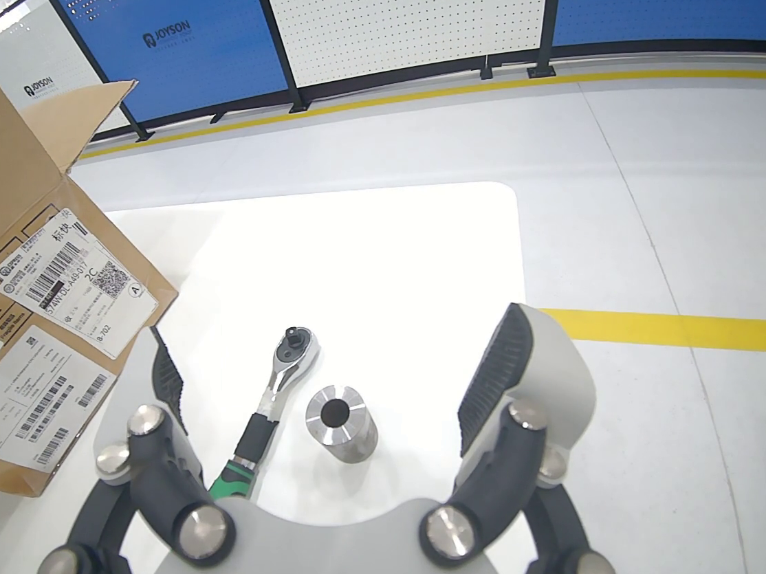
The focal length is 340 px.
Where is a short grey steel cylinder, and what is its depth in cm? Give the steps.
Location: (342, 426)
Edges: (314, 438), (368, 411)
Size in the image = √((368 - 314)² + (438 - 411)²) = 60 px
Physical size ≈ 3.6 cm
Depth = focal length × physical size / size in the image = 340 × 3.6 / 60 = 20.4 cm
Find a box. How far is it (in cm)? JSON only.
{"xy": [33, 297], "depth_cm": 25.8}
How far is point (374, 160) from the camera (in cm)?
166.0
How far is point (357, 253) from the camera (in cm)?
34.9
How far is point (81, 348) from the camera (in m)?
0.30
